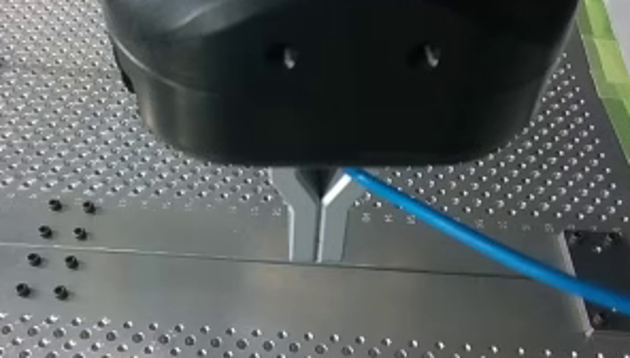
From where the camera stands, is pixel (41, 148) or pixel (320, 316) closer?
pixel (320, 316)
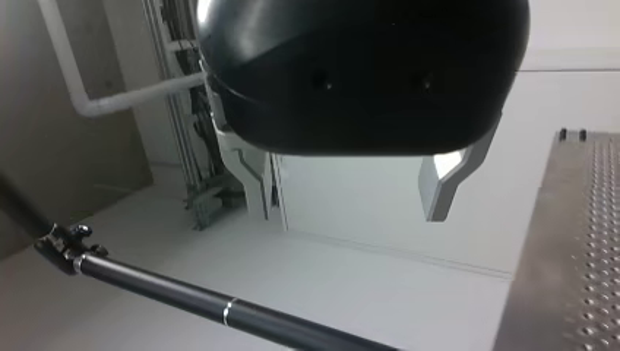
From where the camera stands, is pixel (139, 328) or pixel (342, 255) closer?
pixel (139, 328)
